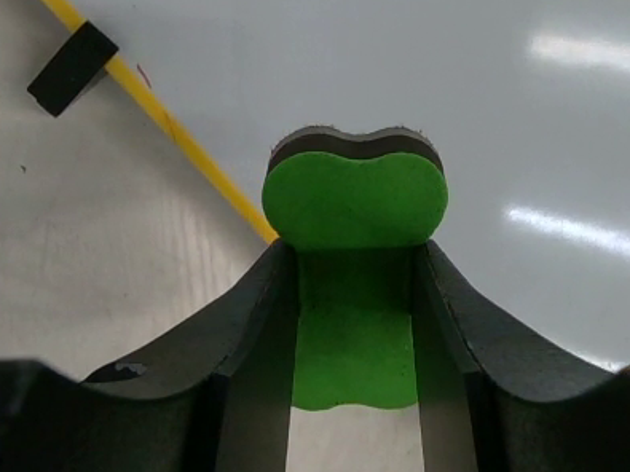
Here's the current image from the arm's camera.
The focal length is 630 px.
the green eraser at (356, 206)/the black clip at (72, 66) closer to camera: green eraser
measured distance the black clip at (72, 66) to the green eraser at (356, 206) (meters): 0.134
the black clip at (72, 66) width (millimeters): 16
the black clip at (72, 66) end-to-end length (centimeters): 3.3
